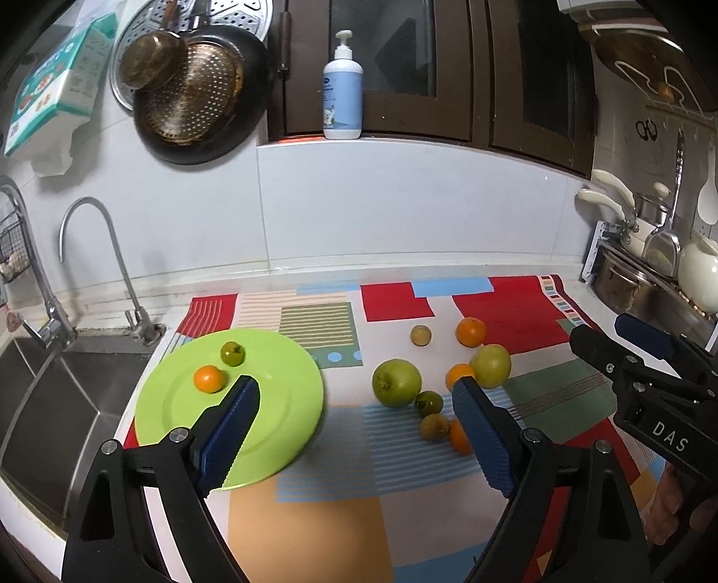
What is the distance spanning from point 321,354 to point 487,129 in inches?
19.89

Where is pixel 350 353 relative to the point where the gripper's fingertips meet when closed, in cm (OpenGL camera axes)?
(-0.6, -2.7, -21.4)

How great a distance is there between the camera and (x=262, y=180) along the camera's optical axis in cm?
36.7

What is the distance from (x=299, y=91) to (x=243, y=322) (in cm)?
39.1

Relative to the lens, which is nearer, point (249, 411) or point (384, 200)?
point (249, 411)

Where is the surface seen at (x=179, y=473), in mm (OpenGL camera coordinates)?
(-47, -45, -52)

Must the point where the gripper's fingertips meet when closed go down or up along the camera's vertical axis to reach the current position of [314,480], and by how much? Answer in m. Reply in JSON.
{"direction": "down", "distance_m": 0.118}

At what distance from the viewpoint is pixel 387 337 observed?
0.37 meters

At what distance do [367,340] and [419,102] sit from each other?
0.42m

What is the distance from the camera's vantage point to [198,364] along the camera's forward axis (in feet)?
0.99

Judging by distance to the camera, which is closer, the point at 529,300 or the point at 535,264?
the point at 529,300

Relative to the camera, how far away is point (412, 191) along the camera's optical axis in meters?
0.41

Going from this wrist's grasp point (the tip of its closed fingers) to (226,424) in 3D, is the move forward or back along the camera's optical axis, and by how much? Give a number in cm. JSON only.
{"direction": "back", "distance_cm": 5.3}

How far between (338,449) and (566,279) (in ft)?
2.10

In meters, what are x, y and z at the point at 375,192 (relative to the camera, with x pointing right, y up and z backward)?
(0.031, 0.175, -0.402)

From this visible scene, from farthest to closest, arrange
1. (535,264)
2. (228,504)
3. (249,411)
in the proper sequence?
(535,264) > (228,504) > (249,411)

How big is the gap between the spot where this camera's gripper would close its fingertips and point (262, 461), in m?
0.15

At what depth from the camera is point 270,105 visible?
1.162ft

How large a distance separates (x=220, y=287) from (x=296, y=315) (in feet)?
0.51

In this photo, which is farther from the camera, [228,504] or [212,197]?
[212,197]

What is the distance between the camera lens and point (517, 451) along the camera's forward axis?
6.2 cm

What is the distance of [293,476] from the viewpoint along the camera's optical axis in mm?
204

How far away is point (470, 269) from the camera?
1.569 ft

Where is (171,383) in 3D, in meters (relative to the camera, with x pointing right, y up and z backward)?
(-0.223, -0.095, -0.270)

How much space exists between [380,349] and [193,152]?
38.5 cm

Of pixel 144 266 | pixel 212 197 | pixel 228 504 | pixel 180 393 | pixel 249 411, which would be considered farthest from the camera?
pixel 144 266

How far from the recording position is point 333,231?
1.411ft
